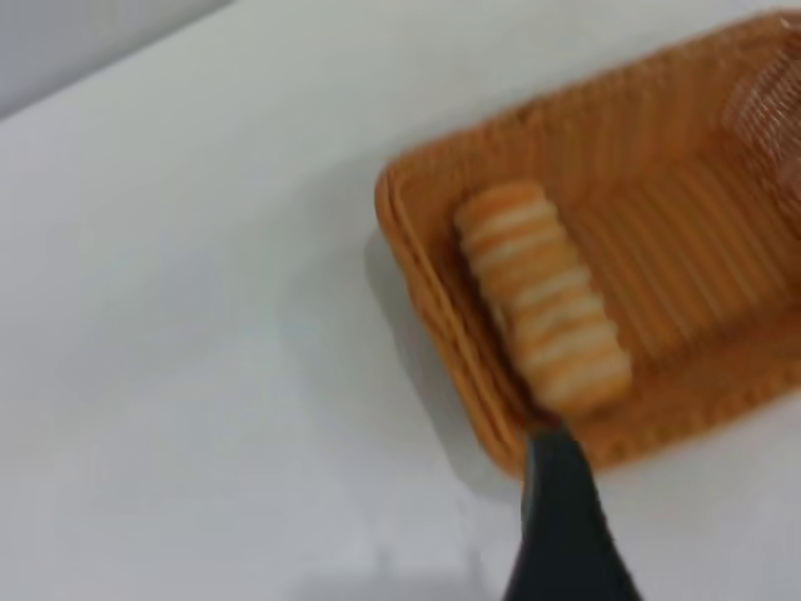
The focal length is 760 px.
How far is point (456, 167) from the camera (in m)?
0.430
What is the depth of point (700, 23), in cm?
57.1
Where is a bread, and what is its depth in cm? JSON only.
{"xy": [557, 332], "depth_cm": 43.0}
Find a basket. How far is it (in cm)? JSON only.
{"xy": [666, 157], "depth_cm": 52.3}
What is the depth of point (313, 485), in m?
0.452
